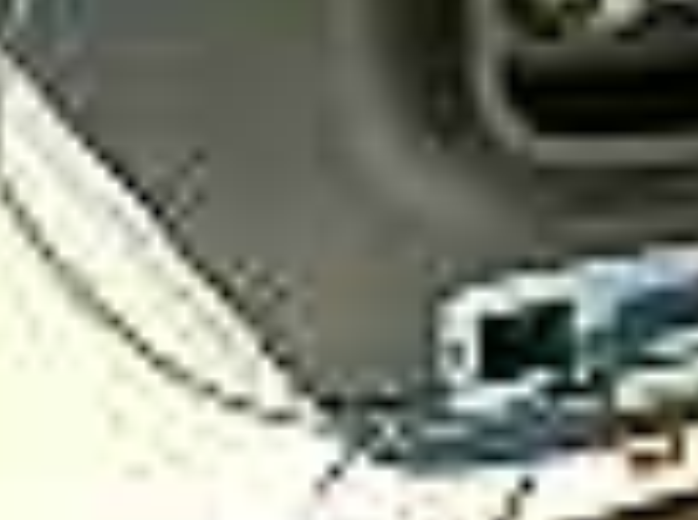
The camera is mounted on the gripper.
What's the range from the camera to the spot at (239, 47)?
(A) 13.5 centimeters
(B) 23.6 centimeters
(C) 41.4 centimeters
C

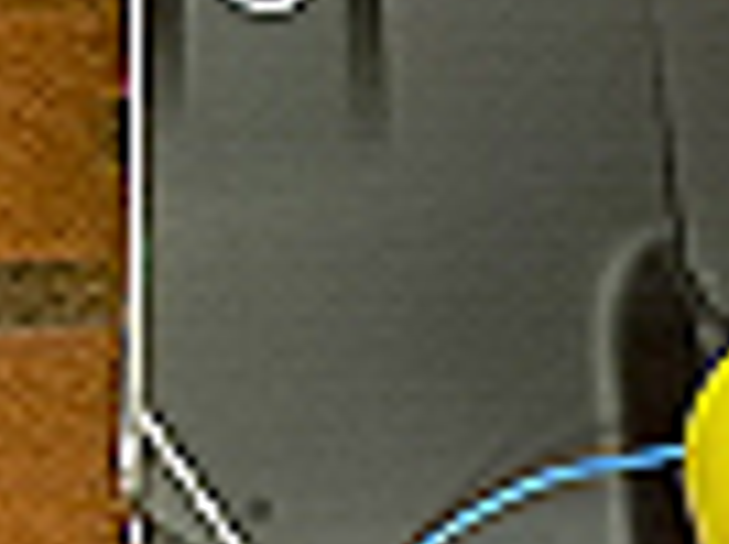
What's the range from the camera to the spot at (527, 27)?
(A) 43.8 centimeters
(B) 74.9 centimeters
A

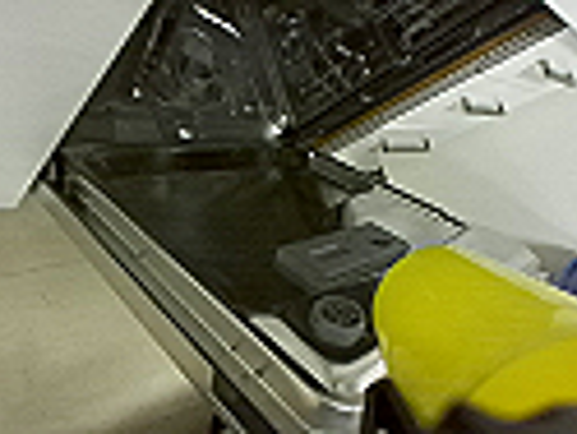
What's the range from the camera to the yellow-green bowl at (491, 334)?
(A) 17.6 centimeters
(B) 5.9 centimeters
(C) 3.4 centimeters
(D) 10.2 centimeters
D

